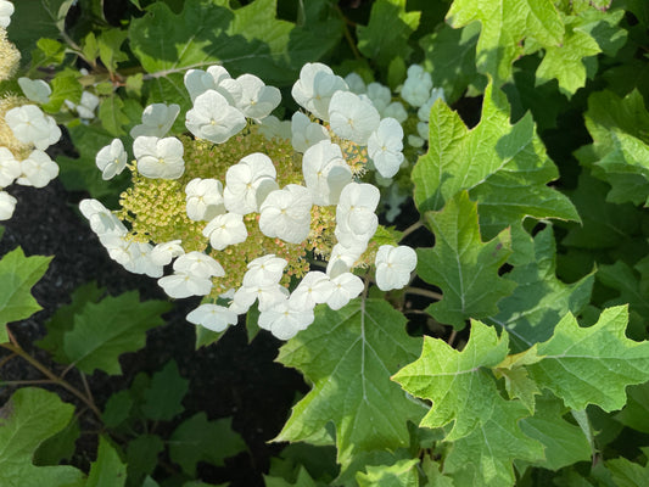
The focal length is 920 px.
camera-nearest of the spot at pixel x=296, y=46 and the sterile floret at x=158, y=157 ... the sterile floret at x=158, y=157
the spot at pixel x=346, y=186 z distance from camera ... 52.9 cm
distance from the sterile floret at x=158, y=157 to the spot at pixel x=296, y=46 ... 20.4 cm
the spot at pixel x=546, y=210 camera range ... 65.2 cm
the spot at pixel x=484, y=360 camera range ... 59.1 cm
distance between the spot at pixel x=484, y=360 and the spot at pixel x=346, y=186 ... 15.3 cm
